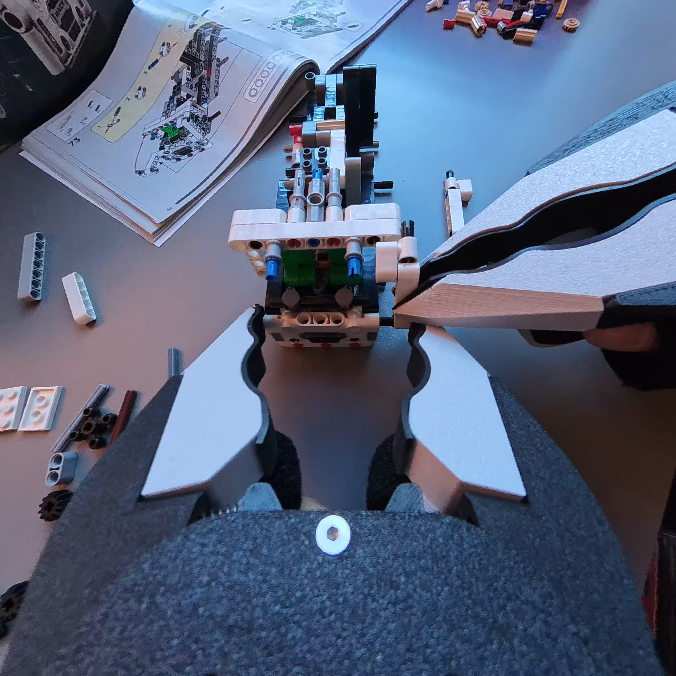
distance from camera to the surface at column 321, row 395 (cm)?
15.5 centimetres
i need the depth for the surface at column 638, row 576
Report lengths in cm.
11.9 centimetres
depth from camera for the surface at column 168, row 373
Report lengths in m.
0.160 metres
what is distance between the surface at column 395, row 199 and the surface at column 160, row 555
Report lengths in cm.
21.2 centimetres
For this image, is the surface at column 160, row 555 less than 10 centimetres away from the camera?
yes
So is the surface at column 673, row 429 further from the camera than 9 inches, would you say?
no
